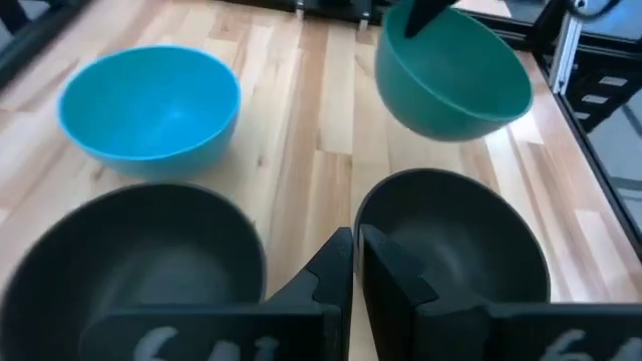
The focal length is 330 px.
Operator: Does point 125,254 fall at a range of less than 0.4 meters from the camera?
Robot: Yes
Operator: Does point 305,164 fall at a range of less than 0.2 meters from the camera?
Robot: No
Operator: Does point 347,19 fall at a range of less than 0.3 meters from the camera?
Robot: No
